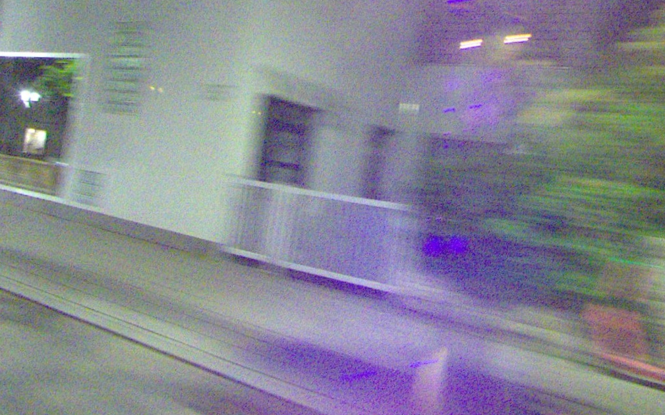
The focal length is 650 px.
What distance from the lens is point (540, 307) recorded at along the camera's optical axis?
268 inches

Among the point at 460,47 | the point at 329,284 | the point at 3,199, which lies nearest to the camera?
the point at 329,284

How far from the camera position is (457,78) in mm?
12878

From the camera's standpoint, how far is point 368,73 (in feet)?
40.8

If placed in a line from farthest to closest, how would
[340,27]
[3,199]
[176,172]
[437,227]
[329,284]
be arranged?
[3,199]
[340,27]
[176,172]
[329,284]
[437,227]

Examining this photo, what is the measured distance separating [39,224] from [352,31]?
624 centimetres

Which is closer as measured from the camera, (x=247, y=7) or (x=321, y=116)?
(x=247, y=7)

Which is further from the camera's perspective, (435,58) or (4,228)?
(435,58)

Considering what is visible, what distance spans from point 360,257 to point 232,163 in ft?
8.60

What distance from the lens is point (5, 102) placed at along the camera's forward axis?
68.0ft

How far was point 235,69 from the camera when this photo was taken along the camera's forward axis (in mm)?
10306

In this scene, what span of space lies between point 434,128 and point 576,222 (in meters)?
6.80

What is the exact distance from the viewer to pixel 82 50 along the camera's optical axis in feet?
42.5

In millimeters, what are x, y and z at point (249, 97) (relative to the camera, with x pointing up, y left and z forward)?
(1654, 1240, 10386)

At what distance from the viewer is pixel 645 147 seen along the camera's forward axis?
19.9ft

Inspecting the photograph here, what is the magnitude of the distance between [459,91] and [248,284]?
6437 mm

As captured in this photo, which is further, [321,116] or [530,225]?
[321,116]

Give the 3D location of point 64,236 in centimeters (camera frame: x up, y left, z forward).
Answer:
(-43, 406, 1090)

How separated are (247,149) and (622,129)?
5.85 meters

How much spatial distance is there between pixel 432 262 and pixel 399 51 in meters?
6.61

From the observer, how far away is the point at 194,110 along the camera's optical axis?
1083 cm

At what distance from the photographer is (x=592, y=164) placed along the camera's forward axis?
257 inches

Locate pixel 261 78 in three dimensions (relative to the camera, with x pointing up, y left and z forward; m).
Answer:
(1.95, 1.07, 10.48)
